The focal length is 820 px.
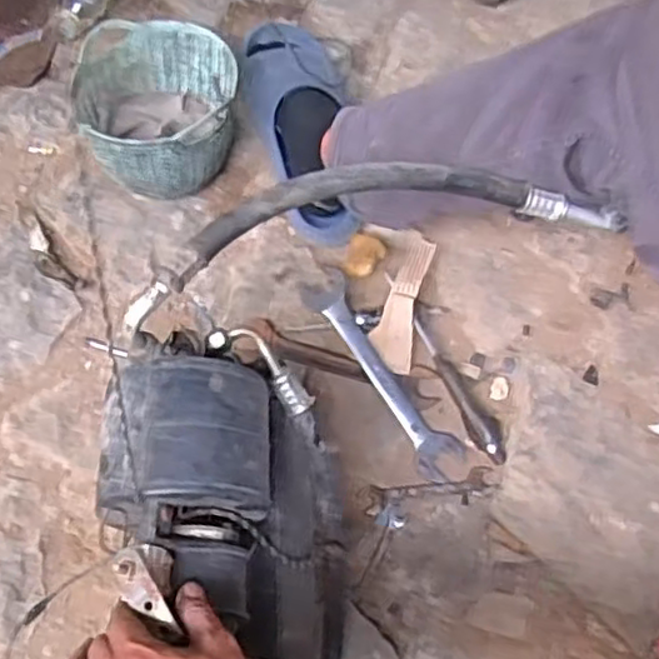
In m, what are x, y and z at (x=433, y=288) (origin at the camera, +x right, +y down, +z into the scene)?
(0.119, -0.048, 0.944)

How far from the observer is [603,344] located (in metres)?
0.913

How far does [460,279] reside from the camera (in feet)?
3.110

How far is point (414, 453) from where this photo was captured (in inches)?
34.17

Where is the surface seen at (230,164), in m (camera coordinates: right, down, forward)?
(-0.122, -0.203, 0.998)

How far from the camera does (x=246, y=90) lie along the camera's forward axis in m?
0.959

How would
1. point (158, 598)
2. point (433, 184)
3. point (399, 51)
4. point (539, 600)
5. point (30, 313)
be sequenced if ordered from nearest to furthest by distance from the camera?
point (158, 598), point (433, 184), point (539, 600), point (30, 313), point (399, 51)

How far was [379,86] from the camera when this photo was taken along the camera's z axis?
104.5cm

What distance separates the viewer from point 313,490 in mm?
698

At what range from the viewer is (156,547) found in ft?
1.775

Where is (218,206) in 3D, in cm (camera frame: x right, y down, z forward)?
(-13.6, -15.0, 99.4)

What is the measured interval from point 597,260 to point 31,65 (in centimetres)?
75.2

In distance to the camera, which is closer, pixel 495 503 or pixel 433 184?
pixel 433 184

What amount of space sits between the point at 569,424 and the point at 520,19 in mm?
554

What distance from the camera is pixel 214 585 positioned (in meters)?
0.558

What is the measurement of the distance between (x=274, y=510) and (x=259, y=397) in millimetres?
97

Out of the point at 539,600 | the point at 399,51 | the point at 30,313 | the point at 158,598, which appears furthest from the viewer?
the point at 399,51

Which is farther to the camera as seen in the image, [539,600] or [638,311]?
[638,311]

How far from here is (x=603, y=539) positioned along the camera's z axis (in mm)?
818

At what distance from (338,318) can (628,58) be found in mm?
435

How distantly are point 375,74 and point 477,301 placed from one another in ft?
1.108

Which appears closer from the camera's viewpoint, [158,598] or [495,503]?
[158,598]

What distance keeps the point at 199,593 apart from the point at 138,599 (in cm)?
3.9
